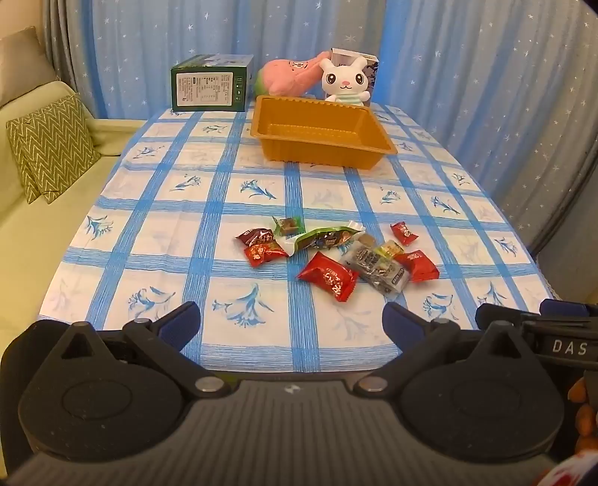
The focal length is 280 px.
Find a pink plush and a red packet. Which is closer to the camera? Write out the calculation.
Pink plush: at (287, 77), depth: about 68.5 cm
Red packet: at (328, 281), depth: about 30.8 cm
Compare the depths: 30.8 < 68.5
Answer: red packet
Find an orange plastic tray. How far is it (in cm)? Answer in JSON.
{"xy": [373, 128], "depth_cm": 56.5}
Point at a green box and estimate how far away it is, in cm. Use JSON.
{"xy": [209, 85], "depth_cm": 62.6}
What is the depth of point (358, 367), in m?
0.259
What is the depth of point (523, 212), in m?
1.044
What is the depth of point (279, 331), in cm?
28.0
